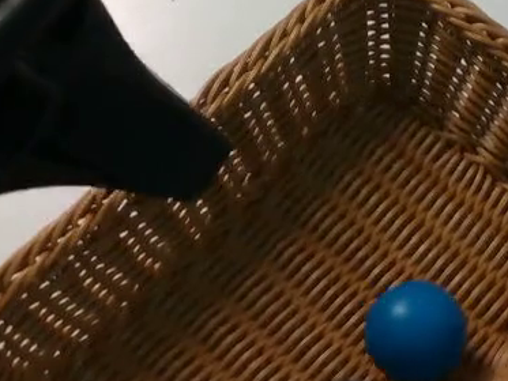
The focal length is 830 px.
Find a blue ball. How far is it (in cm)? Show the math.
Pixel: (416, 323)
Edge pixels: (365, 333), (465, 333)
Size in the image = 465 - 365 = 100 px
Real size ≈ 4.2 cm
Depth = focal length · real size / size in the image = 830 · 4.2 / 100 = 34.9 cm
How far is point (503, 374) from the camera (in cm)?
35.3
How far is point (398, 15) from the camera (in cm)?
39.7
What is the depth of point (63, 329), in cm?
36.5
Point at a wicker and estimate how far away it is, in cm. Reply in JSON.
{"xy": [140, 368], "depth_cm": 37.6}
